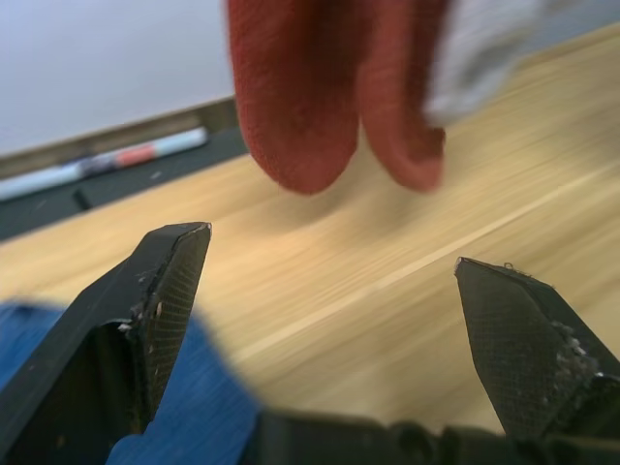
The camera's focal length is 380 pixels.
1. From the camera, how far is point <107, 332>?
6.0 cm
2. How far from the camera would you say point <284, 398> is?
16.7 cm
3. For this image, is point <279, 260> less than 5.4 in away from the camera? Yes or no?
No
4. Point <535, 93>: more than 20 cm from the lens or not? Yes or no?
Yes
